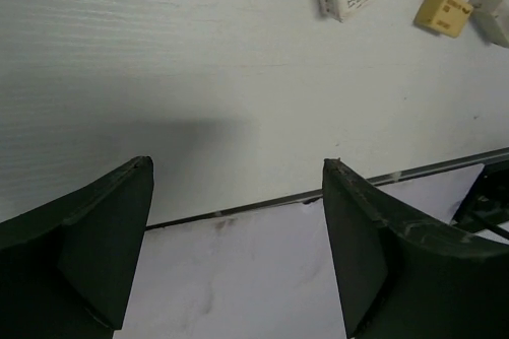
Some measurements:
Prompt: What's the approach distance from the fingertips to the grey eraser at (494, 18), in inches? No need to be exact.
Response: 5 inches

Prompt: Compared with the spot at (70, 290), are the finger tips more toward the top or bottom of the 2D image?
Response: top

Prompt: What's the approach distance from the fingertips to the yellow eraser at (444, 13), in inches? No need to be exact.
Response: 5 inches

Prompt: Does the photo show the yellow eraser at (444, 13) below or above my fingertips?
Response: above

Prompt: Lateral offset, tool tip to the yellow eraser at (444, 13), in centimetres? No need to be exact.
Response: right 12 centimetres

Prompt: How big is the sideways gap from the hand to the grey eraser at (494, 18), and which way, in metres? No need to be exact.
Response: right 0.16 metres

